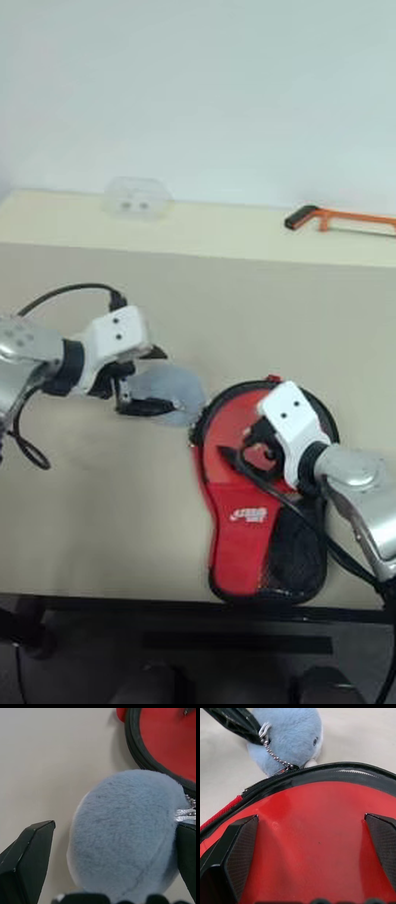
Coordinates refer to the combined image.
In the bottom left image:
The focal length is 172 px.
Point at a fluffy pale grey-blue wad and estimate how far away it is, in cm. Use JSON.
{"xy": [125, 839], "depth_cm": 7.9}
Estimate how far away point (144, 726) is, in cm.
15.5
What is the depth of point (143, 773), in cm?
9.6
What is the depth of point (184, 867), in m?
0.081
